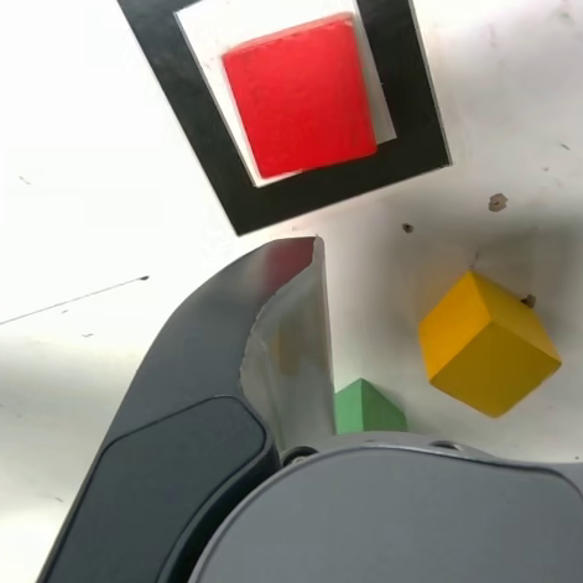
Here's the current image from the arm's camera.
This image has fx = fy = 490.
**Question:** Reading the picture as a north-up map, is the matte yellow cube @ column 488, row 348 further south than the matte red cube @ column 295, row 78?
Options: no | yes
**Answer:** yes

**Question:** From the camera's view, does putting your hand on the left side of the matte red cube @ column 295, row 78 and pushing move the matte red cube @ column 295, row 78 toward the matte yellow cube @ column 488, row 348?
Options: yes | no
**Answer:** yes

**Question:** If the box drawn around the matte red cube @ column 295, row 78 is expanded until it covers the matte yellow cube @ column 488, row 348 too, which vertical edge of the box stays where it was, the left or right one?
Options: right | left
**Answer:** left

